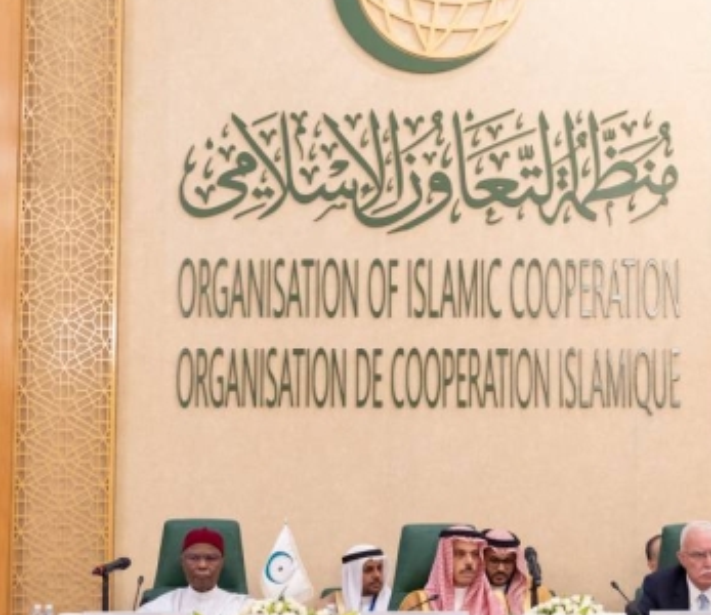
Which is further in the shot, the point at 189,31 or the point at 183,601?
the point at 189,31

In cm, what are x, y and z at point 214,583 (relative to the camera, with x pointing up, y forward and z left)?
(-95, 534, 49)

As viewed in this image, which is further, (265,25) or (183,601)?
(265,25)

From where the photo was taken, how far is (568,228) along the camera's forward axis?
6341 millimetres

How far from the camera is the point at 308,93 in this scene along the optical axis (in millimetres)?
6448

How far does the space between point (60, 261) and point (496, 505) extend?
2.04 metres

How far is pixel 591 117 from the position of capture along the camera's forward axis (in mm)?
6381

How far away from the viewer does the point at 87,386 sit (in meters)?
6.33

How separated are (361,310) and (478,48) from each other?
119 cm

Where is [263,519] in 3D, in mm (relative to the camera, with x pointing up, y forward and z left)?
(-853, 6235, 371)

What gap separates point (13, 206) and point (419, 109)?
171 centimetres

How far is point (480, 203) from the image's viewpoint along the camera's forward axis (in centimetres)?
636

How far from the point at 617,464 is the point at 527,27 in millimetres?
1842

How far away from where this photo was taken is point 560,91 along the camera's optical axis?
6403 millimetres

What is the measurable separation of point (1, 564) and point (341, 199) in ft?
6.56

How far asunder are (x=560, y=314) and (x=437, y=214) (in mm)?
652

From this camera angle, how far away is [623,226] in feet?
20.8

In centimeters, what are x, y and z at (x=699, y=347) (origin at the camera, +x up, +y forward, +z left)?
(-16, 626, -140)

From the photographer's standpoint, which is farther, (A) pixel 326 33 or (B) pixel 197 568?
(A) pixel 326 33

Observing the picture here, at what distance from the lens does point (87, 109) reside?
6.45 meters

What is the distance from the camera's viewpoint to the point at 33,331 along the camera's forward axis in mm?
6360
